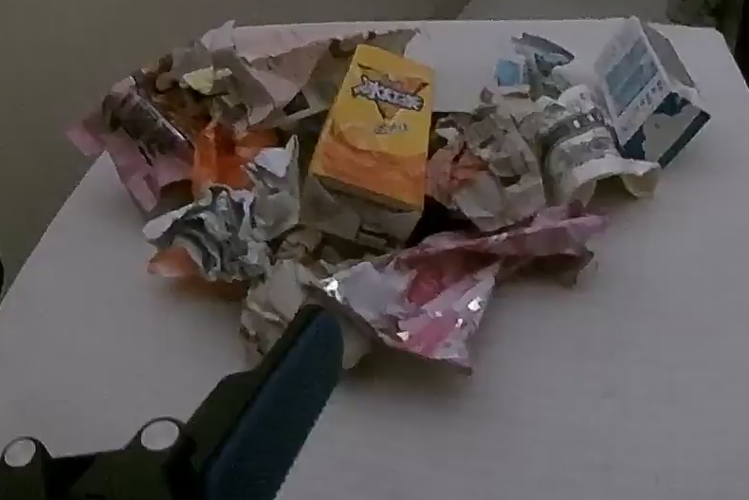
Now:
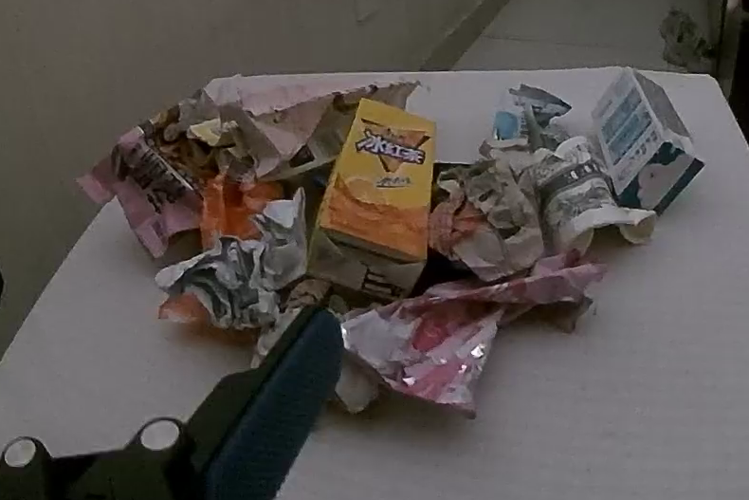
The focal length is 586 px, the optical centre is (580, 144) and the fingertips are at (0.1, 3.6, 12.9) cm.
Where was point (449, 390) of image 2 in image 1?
[445, 345]
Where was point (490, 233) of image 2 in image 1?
[489, 182]
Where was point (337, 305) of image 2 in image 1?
[330, 255]
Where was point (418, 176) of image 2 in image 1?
[416, 123]
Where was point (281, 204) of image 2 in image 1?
[273, 152]
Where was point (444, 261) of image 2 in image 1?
[441, 210]
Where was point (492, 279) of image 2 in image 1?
[491, 229]
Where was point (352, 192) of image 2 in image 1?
[347, 138]
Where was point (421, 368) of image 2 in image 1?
[416, 322]
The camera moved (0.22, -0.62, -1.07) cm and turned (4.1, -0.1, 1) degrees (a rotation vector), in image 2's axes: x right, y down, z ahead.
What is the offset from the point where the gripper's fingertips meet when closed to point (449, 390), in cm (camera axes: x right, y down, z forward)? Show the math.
In image 1: (445, 345)
Lens distortion: too large to triangulate
Depth by eye ≈ 24.0 cm
Right of the camera ≈ -5.8 cm
Down from the camera ≈ 11.0 cm
From the fingertips = (right, down, depth) - fingertips = (-5.8, 11.0, 24.0) - (0.1, 3.6, 12.9) = (-5.9, 7.4, 11.1) cm
Between the fingers? no
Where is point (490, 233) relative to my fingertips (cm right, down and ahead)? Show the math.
In image 1: (489, 182)
Lens distortion: small
With the camera's turn undone = (489, 182) rotated by (-4.1, 0.1, -1) degrees = (490, 226)
Shift in y = 226 - 233 = -7 px, too small to triangulate
Depth by eye ≈ 29.0 cm
Right of the camera ≈ -4.6 cm
Down from the camera ≈ 4.5 cm
From the fingertips = (right, down, depth) - fingertips = (-4.6, 4.5, 29.0) - (0.1, 3.6, 12.9) = (-4.7, 0.9, 16.1) cm
Between the fingers? no
